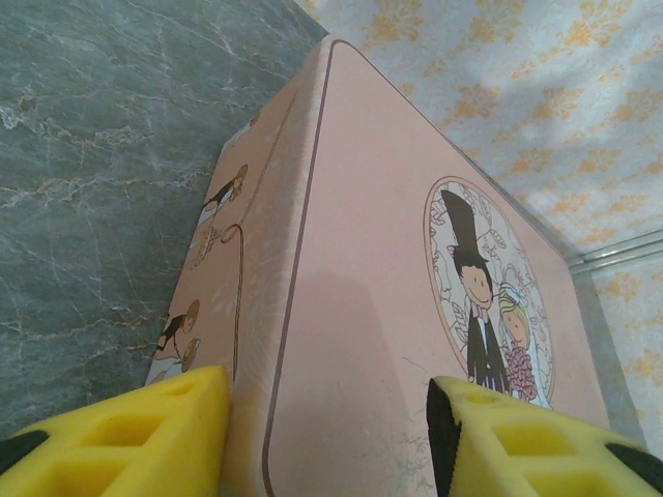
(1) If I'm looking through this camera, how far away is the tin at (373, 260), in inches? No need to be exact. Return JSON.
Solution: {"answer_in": 5}
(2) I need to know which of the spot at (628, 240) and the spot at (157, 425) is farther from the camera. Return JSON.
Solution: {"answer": "spot at (628, 240)"}
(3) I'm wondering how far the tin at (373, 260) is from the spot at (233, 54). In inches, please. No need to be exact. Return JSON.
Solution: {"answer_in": 7}
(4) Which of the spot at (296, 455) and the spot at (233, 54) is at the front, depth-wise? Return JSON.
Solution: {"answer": "spot at (296, 455)"}
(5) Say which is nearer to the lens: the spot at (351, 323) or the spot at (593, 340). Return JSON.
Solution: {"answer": "spot at (351, 323)"}
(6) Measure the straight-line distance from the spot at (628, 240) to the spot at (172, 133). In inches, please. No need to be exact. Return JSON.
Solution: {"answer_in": 32}
